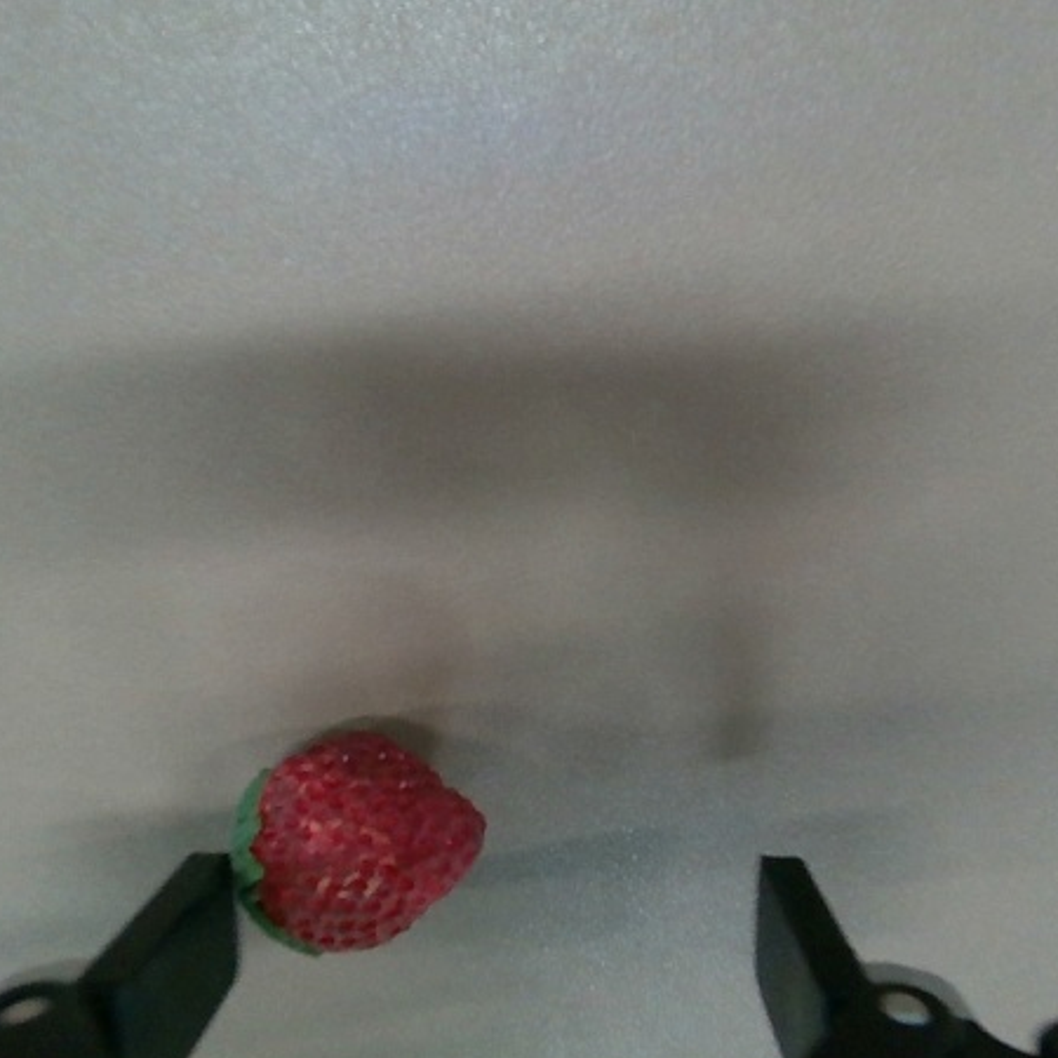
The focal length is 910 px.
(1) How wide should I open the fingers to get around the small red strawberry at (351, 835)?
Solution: 3.3 centimetres
